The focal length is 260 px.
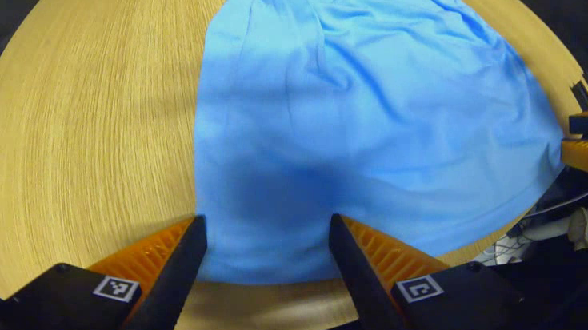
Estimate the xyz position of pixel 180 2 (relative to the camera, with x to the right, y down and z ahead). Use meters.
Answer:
(-0.129, -0.208, 0.215)

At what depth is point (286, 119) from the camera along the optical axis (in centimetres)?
16.8

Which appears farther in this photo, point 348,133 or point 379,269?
point 348,133

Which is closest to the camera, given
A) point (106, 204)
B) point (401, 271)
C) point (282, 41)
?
point (401, 271)

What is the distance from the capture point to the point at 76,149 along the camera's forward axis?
0.154m

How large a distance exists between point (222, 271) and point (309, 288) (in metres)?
0.054

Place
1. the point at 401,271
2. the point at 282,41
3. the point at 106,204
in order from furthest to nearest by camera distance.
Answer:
1. the point at 282,41
2. the point at 106,204
3. the point at 401,271

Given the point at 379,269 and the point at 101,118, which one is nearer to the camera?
the point at 379,269

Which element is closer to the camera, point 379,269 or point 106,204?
point 379,269

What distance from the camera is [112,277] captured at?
7.1 centimetres

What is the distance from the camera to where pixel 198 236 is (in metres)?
0.134

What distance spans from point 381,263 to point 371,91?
136mm

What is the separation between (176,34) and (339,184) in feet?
0.702

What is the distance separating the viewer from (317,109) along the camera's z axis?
0.171 meters

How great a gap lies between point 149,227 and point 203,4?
259mm

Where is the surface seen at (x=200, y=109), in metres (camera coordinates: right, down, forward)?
(-0.066, -0.043, 0.168)

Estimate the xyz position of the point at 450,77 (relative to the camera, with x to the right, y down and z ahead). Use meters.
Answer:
(0.146, -0.081, 0.189)

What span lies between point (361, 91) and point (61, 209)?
260 mm

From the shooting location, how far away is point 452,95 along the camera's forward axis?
182mm

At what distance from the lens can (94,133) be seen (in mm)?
160

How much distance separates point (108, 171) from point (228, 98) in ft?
0.363

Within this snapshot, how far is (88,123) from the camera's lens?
0.532 ft

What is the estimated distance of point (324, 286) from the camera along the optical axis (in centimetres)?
14.4
